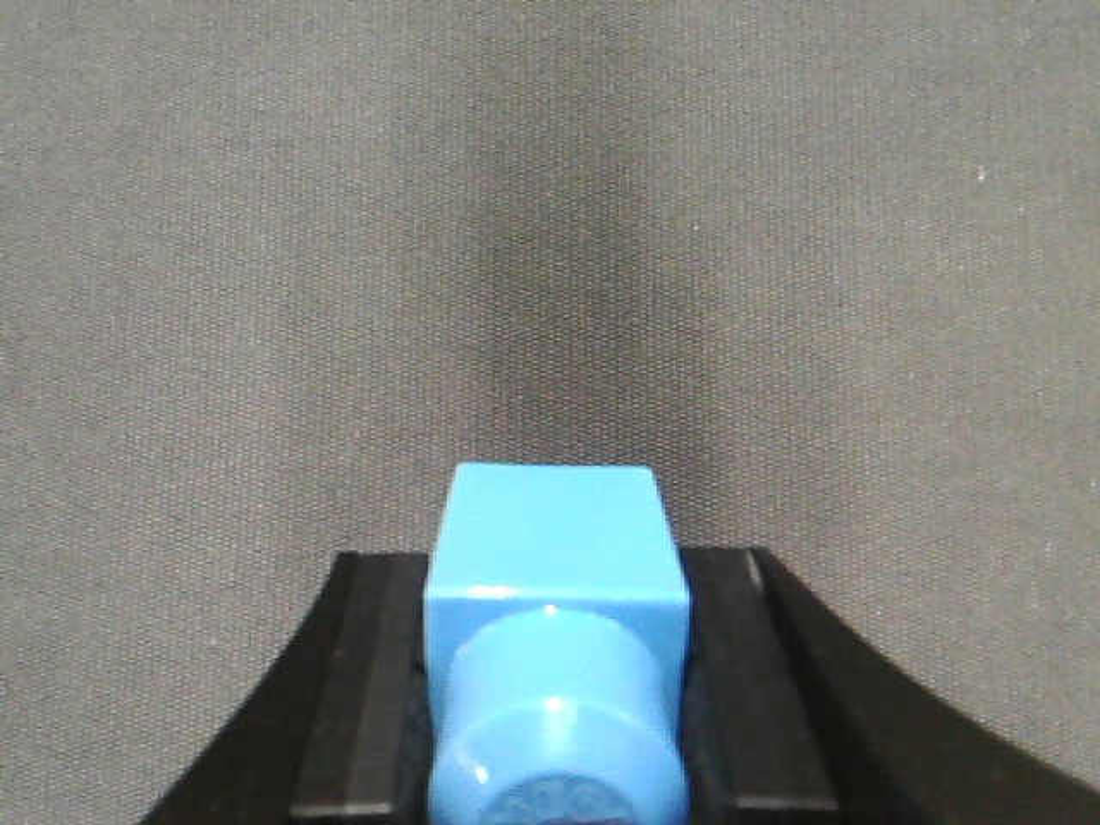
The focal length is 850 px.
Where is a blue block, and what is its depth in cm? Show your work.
Pixel: (559, 602)
Edges: (425, 644), (686, 644)
Span in the image = 686 - 425 = 261 px
Real span ~ 2.6 cm
Distance from the camera = focal length * real span / span in the image = 850 * 2.6 / 261 = 8.5 cm
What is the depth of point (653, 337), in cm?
25.5
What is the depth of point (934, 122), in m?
0.26
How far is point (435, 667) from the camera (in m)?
0.09
